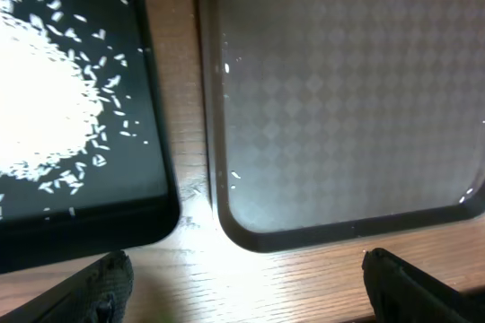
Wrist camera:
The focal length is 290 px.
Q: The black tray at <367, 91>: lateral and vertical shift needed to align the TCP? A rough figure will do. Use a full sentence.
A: Lining the jaws up with the black tray at <367, 91> requires a translation of 104 millimeters to the right and 18 millimeters up.
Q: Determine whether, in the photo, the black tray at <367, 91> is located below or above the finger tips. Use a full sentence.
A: The black tray at <367, 91> appears above the finger tips in the photo.
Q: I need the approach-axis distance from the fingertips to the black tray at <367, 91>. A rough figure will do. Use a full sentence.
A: Moving straight along its axis, the tool tip reaches the level of the black tray at <367, 91> after 176 millimeters.
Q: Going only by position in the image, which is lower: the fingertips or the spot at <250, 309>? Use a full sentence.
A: The spot at <250, 309> is lower in the image.
